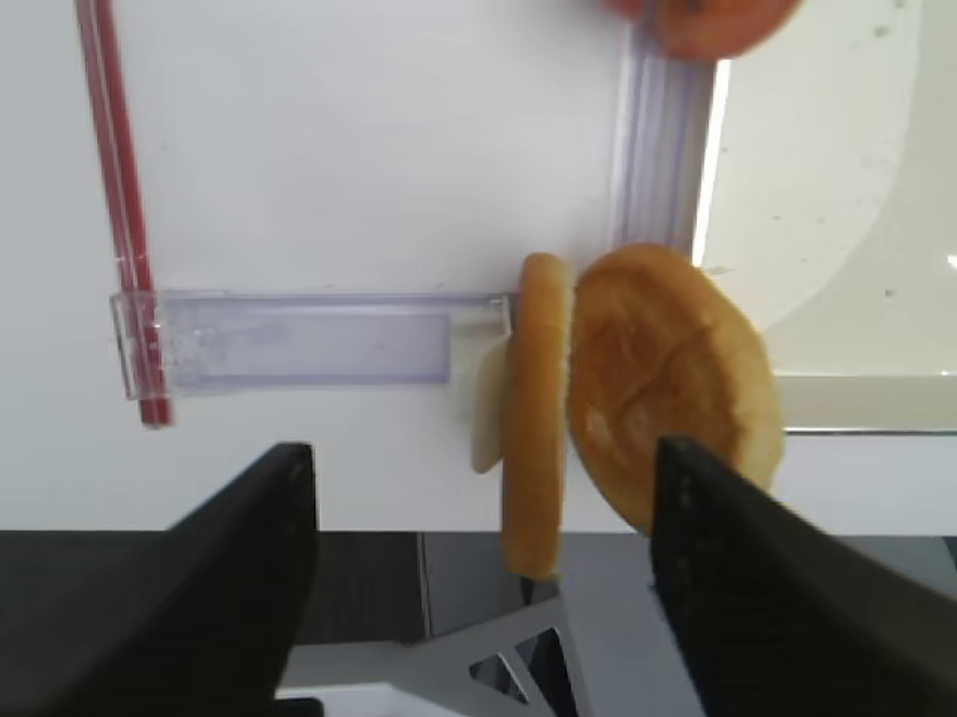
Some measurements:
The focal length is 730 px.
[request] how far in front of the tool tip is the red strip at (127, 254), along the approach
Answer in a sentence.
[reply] Along the tool axis, the red strip at (127, 254) sits beyond the tool tip by 14.0 cm.
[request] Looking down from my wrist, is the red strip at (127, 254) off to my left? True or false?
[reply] True.
